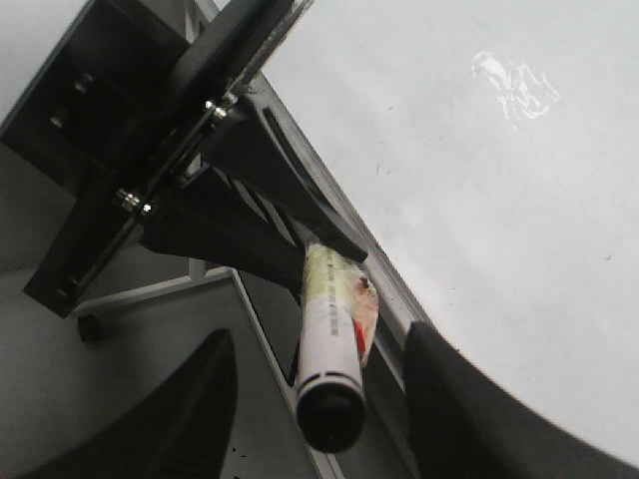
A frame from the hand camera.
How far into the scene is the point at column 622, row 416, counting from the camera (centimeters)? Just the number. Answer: 23.8
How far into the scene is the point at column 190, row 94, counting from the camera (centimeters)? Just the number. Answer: 14.6
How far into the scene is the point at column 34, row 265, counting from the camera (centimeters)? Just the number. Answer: 127.9
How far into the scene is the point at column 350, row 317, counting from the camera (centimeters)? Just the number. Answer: 13.4
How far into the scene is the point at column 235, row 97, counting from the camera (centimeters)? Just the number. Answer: 15.3
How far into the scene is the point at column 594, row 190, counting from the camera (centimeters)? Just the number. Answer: 26.3
